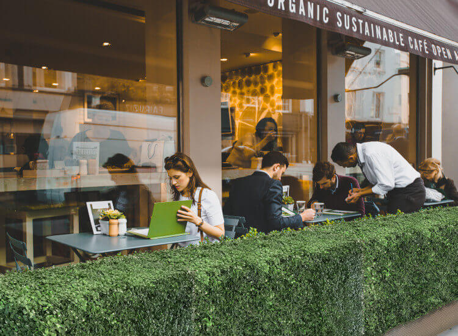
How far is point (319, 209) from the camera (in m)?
4.72
